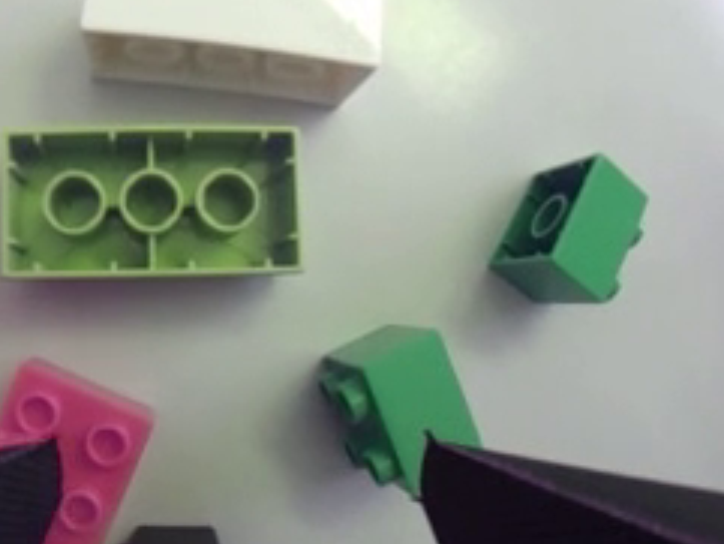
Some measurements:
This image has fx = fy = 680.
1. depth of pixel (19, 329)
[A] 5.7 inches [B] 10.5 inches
[A]
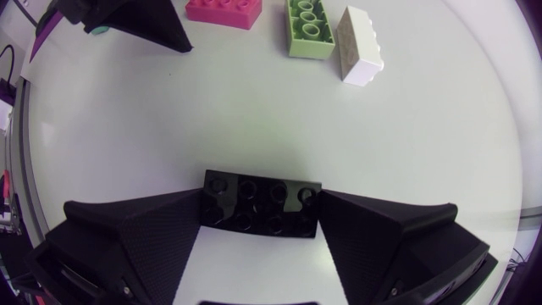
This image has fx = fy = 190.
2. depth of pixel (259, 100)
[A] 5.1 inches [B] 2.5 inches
[A]
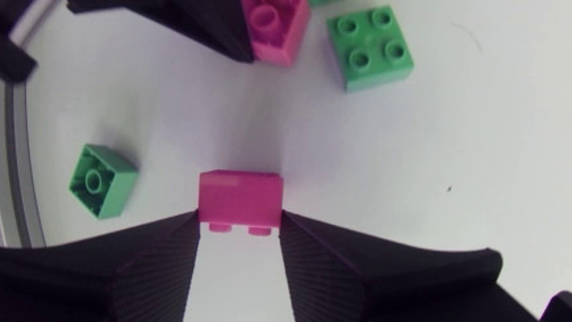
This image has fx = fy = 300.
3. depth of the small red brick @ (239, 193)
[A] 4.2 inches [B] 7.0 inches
[A]
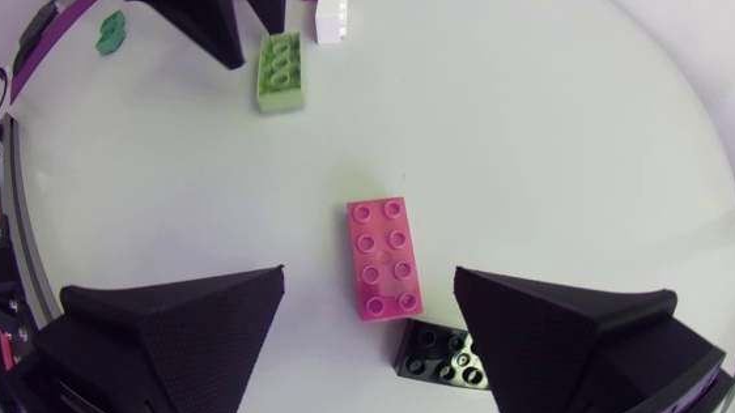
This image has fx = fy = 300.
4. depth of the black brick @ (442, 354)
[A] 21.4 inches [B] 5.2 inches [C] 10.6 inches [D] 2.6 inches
[B]
